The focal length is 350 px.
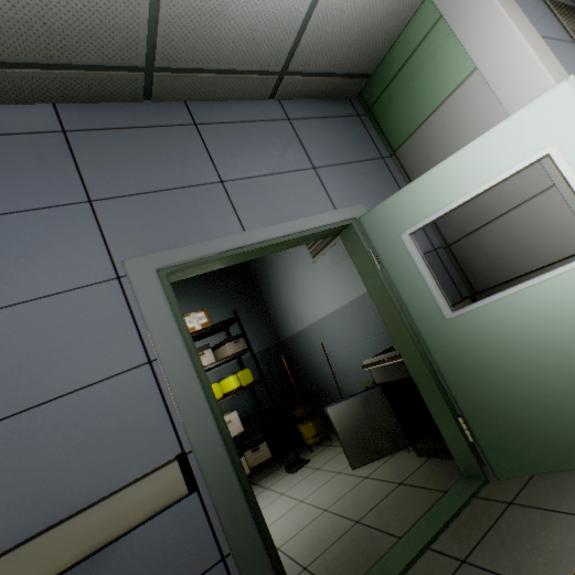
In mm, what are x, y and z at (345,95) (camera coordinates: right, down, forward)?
(558, -1819, 3260)

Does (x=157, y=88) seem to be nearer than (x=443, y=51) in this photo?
Yes

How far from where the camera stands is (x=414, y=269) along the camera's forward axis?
97.7 inches

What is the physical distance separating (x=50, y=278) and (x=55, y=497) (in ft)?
3.24

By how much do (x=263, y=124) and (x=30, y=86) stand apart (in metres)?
1.48

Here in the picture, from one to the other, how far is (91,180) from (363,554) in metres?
2.87

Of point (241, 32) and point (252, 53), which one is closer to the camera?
point (241, 32)

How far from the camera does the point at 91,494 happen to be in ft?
5.21

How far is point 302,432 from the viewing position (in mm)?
5046

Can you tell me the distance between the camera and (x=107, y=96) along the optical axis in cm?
224

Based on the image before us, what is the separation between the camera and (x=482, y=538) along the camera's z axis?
1968mm

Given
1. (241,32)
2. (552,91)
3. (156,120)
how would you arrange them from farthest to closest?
(156,120) > (241,32) > (552,91)

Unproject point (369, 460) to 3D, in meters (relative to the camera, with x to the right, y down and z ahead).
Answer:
(0.79, 1.65, 3.41)

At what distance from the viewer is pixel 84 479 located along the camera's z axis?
160cm

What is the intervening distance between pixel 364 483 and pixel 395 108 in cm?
341

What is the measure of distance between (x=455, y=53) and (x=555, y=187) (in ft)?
4.01

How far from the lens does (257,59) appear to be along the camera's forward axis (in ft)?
8.01

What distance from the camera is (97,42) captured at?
1903 mm

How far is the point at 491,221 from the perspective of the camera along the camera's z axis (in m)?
2.68

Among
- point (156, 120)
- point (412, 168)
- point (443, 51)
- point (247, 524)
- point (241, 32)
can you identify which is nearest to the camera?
point (247, 524)

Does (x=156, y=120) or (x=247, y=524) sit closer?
(x=247, y=524)

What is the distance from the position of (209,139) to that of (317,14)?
1.10 metres

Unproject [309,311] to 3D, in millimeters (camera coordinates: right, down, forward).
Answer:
(333, 346, 5184)
